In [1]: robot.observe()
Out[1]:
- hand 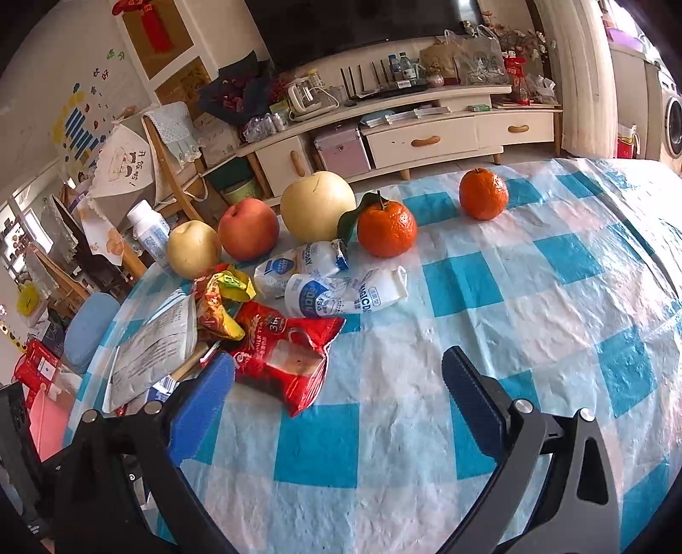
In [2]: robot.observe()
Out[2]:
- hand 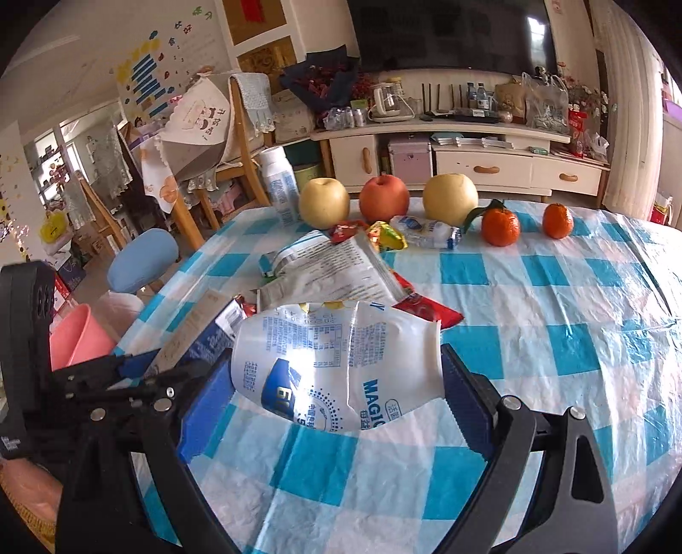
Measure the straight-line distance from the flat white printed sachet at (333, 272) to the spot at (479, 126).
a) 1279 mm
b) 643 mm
a
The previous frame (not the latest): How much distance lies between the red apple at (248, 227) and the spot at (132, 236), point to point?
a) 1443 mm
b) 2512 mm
a
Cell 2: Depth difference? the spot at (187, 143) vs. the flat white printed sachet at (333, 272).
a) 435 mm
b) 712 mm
b
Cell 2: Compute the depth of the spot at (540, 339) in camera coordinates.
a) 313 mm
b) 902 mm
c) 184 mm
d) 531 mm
c
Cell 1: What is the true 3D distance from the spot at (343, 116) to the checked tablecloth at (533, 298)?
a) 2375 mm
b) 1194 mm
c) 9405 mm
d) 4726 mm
b
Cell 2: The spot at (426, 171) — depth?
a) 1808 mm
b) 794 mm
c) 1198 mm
c
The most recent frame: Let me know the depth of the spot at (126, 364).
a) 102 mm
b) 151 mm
b
